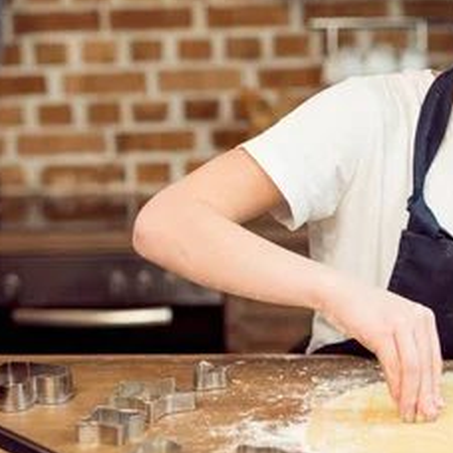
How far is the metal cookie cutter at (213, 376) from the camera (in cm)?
124.2
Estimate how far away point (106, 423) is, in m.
1.061
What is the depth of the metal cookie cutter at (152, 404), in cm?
115.7
